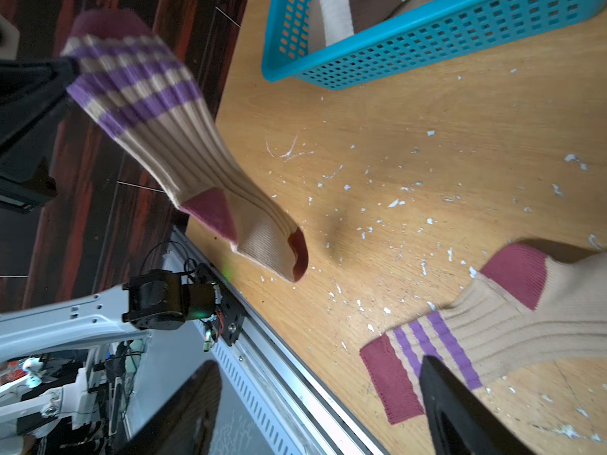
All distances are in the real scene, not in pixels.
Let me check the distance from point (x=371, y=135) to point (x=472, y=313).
approximately 216 mm
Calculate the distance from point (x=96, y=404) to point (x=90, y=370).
approximately 131 mm
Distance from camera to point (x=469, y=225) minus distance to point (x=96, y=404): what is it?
approximately -798 mm
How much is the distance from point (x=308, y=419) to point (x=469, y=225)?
approximately 297 mm
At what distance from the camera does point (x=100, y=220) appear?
approximately 616 mm
